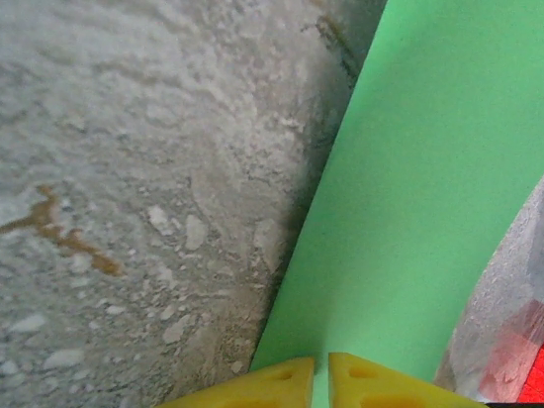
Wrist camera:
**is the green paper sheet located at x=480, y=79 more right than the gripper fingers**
yes

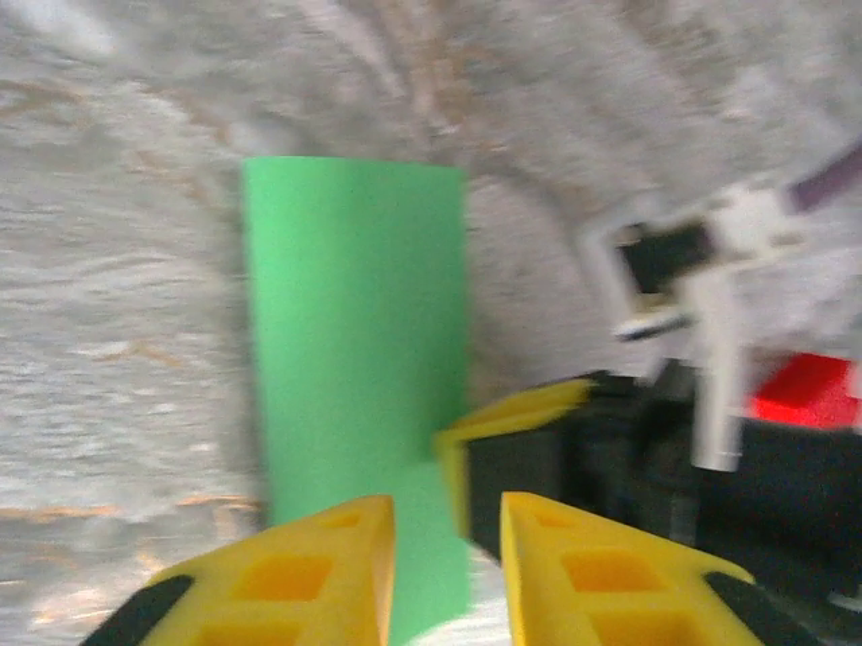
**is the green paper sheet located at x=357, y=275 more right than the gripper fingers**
no

